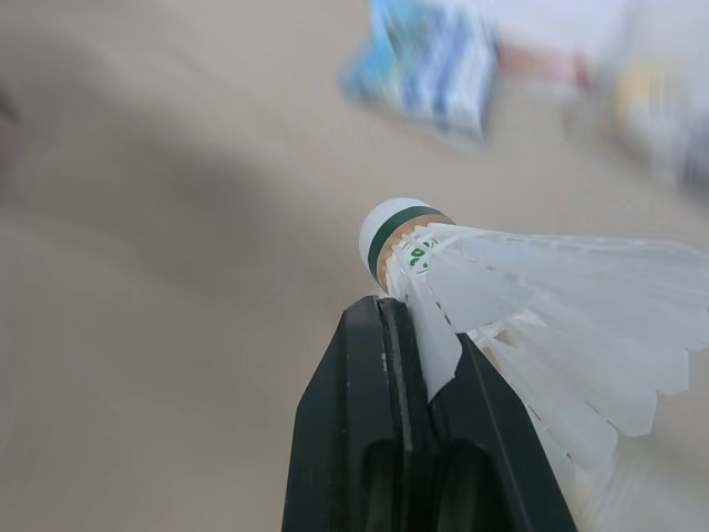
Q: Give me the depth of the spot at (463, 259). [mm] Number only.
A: 101
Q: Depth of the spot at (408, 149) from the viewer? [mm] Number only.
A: 338
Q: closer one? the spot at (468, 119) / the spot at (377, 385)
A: spot at (377, 385)
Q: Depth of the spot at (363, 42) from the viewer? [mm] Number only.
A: 428
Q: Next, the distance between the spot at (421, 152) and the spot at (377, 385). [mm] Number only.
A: 301
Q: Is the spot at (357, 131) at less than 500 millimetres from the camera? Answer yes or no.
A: Yes.
